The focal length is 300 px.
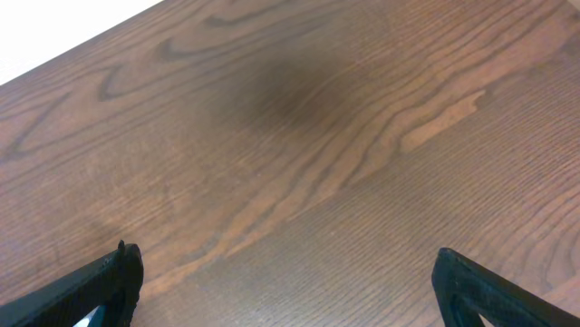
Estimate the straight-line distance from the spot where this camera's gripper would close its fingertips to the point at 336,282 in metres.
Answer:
0.224

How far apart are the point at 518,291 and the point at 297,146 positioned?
277 millimetres

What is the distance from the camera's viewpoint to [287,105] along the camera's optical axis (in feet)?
1.147

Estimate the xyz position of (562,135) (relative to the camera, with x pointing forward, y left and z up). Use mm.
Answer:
(313, -295, 28)

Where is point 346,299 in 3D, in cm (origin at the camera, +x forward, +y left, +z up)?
(29.0, -5.9, -13.6)

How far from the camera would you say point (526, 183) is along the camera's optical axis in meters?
0.303

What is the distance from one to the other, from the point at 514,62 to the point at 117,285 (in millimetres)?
431

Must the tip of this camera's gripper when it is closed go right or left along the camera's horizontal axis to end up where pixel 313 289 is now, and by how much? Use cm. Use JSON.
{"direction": "right", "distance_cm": 2.6}

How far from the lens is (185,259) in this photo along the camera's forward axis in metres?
0.314

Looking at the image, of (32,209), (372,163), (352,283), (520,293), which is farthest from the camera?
(32,209)

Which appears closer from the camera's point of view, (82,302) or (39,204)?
(82,302)

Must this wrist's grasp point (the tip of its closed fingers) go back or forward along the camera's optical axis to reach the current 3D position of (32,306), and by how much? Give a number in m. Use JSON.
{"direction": "back", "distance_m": 0.033}

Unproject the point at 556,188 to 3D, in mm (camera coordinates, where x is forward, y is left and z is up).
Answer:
(300, -277, -27)

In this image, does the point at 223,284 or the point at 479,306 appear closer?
the point at 479,306

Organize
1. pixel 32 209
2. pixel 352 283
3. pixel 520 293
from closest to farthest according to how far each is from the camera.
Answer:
pixel 520 293 < pixel 352 283 < pixel 32 209

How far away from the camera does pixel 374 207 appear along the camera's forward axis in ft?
1.019

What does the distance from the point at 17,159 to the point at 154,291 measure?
0.247 m

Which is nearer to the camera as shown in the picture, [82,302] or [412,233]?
[82,302]

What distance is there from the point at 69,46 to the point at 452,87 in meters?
0.495

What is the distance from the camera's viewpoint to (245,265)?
307 mm

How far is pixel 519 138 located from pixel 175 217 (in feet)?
1.270

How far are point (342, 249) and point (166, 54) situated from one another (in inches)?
12.80

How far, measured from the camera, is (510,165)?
309mm

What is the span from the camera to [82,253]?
0.326 m

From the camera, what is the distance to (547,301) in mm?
275

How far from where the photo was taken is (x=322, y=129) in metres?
0.338

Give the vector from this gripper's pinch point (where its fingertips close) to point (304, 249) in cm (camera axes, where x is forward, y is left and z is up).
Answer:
(21.1, -1.8, -5.6)
